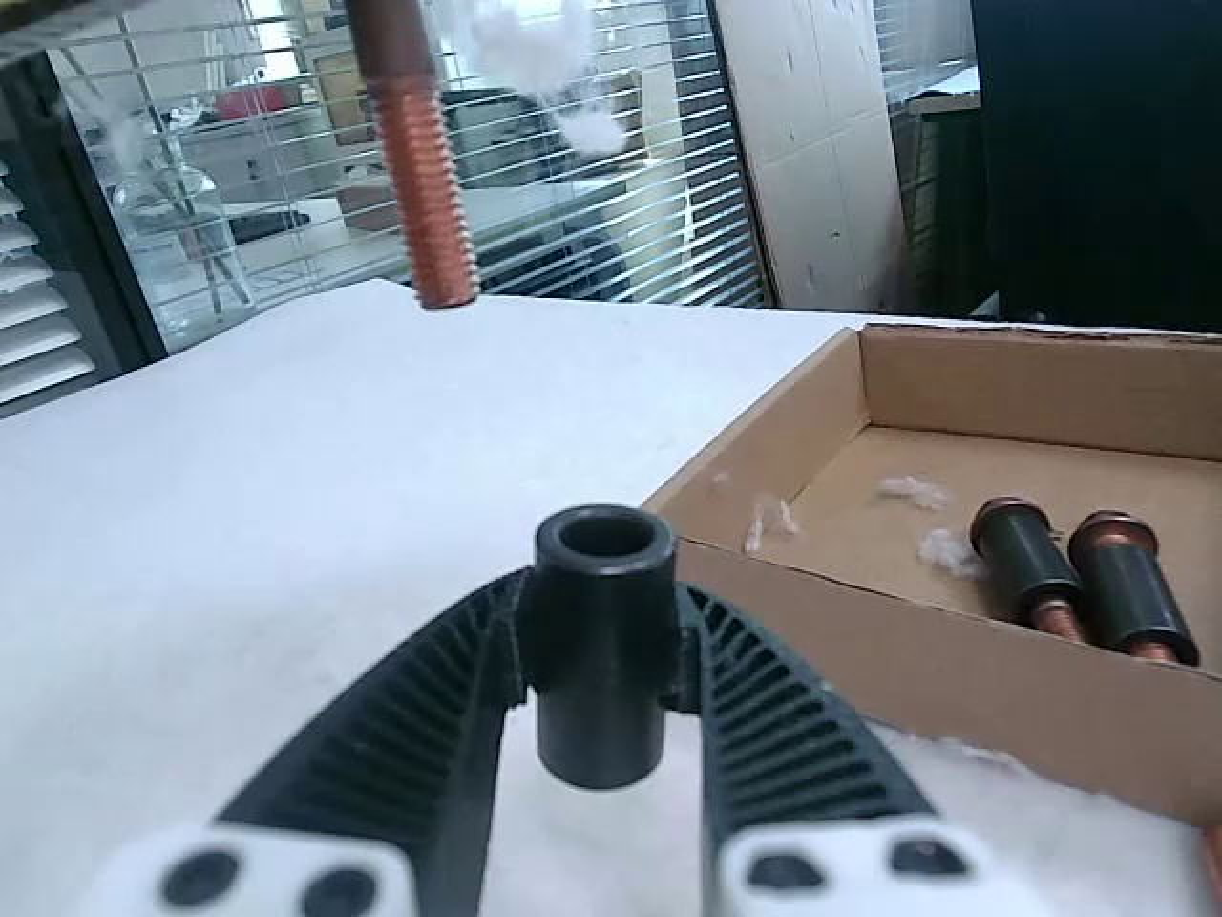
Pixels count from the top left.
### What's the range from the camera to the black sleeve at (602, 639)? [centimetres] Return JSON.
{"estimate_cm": 11.3}

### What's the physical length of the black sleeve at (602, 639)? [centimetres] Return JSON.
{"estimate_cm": 4.1}

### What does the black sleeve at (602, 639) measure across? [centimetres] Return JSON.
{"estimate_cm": 2.2}

